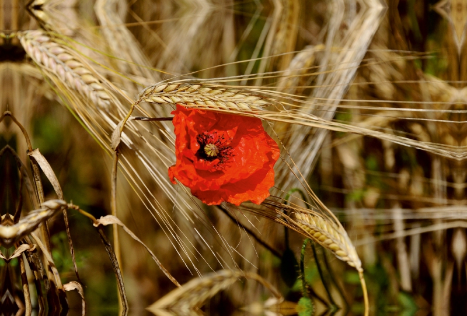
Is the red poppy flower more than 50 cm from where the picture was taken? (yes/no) No
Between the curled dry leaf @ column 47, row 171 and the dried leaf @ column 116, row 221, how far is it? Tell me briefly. I get 4.8 cm.
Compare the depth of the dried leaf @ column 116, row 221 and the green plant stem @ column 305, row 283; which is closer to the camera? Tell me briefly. The dried leaf is closer to the camera.
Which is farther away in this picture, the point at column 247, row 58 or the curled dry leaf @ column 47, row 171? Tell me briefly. I'd go with the point at column 247, row 58.
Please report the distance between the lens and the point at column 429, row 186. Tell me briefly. I'd say 31.7 cm.
